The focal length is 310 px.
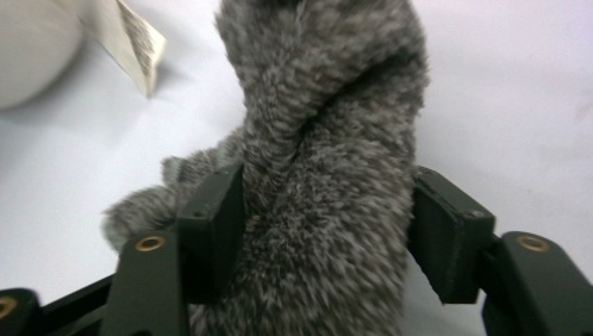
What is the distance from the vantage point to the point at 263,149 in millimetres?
89

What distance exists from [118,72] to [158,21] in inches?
1.70

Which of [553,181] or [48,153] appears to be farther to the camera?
[48,153]

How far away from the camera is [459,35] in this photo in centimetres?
15.5

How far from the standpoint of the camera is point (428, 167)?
135 mm

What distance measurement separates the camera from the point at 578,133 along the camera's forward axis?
12.8cm

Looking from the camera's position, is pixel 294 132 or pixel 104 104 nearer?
pixel 294 132

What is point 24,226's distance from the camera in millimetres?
154

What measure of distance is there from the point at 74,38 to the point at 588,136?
10.95 inches

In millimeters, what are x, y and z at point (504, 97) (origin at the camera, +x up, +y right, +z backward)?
(33, 96, -140)

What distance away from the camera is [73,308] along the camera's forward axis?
0.205 ft

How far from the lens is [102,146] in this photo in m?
0.17

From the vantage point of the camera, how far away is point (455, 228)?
0.225 ft

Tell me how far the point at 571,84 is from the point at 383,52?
0.386 feet

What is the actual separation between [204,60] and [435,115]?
0.425ft

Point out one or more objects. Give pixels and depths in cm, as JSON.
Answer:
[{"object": "paper tag", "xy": [129, 38], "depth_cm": 17.6}, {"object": "grey fuzzy cloth", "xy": [329, 161], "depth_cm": 7.9}]

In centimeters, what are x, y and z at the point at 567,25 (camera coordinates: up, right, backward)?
(6.9, 13.1, -14.7)
